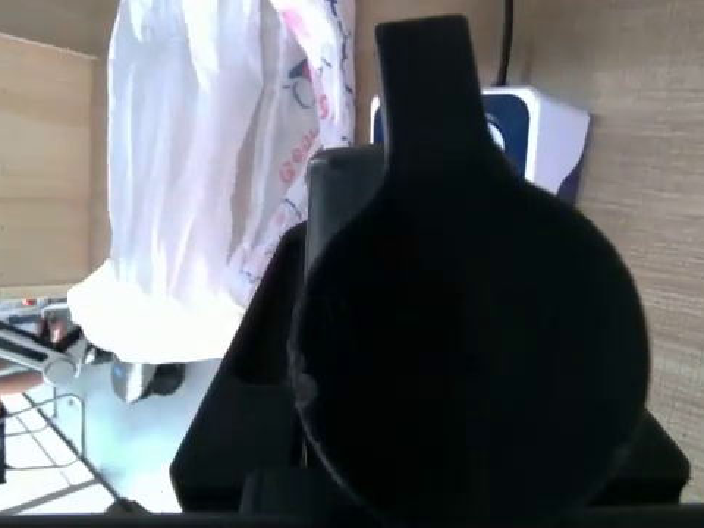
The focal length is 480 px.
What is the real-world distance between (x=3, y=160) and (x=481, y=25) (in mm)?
625

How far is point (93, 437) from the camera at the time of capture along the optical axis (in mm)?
2642

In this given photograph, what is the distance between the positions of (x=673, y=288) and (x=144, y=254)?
39.0 cm

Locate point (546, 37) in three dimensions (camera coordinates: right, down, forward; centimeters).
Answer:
(11.3, -13.2, 27.9)

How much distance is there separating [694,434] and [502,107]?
0.18 metres

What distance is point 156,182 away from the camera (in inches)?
16.48

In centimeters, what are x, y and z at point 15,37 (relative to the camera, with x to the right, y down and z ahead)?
(-41.8, -28.2, 58.7)

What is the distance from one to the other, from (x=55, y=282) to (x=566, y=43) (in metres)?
0.72

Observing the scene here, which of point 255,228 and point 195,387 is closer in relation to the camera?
point 255,228

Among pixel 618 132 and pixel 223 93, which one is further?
pixel 223 93

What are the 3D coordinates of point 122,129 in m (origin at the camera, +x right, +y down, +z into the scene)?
(-0.195, -0.114, 0.405)

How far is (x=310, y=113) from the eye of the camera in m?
0.39

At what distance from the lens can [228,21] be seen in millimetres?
398

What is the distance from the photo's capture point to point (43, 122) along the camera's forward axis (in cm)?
64.0

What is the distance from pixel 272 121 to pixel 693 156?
31.2 cm

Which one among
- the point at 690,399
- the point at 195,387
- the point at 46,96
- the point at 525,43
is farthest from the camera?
the point at 195,387

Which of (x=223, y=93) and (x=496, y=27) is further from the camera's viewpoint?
(x=223, y=93)

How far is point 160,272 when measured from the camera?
435 millimetres

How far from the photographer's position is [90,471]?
8.817 ft

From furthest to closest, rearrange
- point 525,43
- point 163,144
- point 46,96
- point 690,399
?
point 46,96 → point 163,144 → point 525,43 → point 690,399

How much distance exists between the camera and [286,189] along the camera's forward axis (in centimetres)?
41.8

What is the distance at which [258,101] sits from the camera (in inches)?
16.89

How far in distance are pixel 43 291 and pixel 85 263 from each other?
2.68 inches
